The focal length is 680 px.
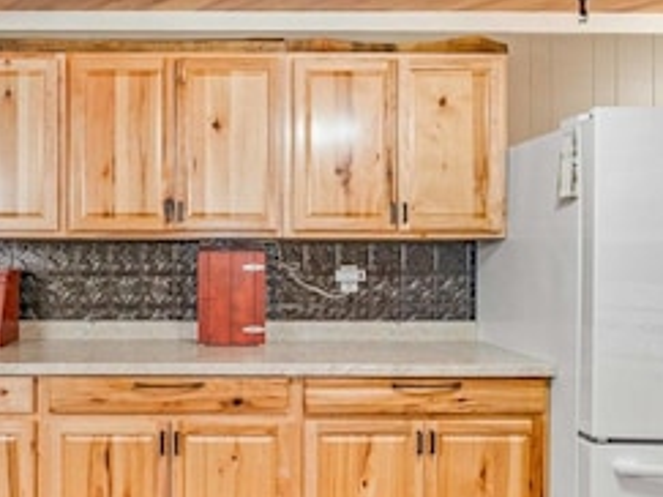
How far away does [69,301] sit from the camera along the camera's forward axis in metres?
2.82

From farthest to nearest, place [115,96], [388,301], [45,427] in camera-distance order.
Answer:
[388,301] > [115,96] > [45,427]

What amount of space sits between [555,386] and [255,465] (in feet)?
3.60

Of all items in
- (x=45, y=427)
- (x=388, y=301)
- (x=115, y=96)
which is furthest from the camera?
(x=388, y=301)

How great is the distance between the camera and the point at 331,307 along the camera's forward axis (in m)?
3.07

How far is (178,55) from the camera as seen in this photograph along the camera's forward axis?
8.85 ft

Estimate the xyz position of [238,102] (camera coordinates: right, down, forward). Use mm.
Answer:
(-407, -588, 2749)

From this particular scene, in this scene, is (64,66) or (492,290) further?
(492,290)

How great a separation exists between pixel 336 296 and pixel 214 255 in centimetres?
63

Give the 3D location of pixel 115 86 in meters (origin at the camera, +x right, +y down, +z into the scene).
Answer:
(-0.89, -0.66, 2.64)

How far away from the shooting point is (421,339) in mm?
3118

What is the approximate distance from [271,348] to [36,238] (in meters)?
1.07

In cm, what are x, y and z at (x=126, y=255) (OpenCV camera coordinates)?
(-93, 3, 289)

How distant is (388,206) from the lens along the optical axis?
2.86 meters

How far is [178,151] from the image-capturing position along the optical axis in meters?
2.69

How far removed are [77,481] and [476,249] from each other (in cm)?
197

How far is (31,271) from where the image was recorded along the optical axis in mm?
2796

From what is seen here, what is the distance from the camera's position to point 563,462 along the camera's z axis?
2.52 m

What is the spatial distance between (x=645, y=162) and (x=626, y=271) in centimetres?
35

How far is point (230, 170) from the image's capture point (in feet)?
8.95

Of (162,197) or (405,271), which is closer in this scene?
(162,197)

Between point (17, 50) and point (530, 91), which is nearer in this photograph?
point (17, 50)

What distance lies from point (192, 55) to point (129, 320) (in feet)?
3.79
